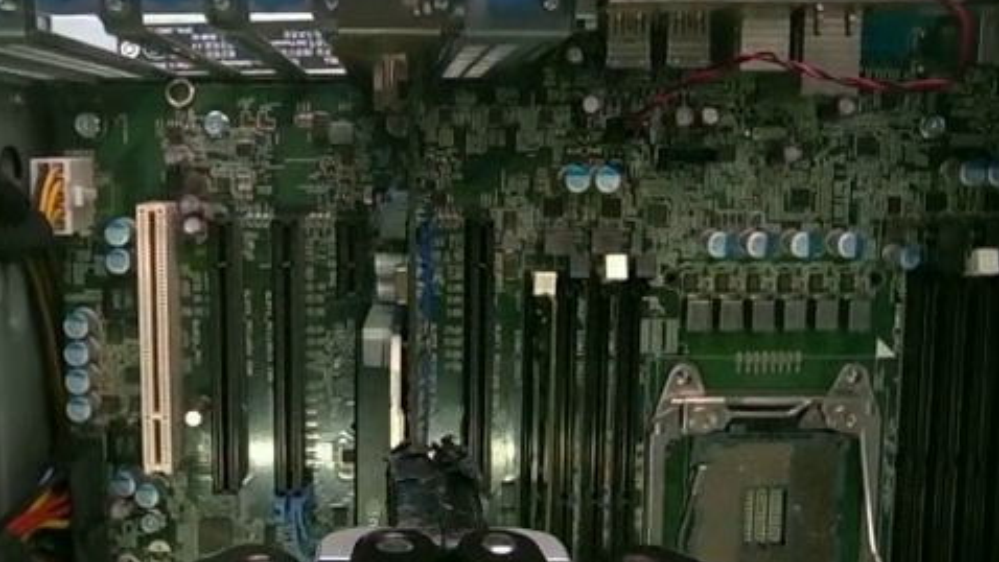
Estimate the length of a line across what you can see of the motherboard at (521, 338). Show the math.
Actual span ≈ 27.3 cm
Edge pixels: (66, 362), (909, 318)
Span in the image = √((909 - 66)² + (362 - 318)²) = 844 px
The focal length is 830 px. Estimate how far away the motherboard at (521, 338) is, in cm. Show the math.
Depth = focal length · actual span / span in the image = 830 · 27.3 / 844 = 26.8 cm
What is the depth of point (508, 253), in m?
0.265
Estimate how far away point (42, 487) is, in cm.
24.4
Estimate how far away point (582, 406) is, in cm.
26.8
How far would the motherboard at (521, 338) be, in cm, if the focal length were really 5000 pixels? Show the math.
Depth = focal length · actual span / span in the image = 5000 · 27.3 / 844 = 161.7 cm
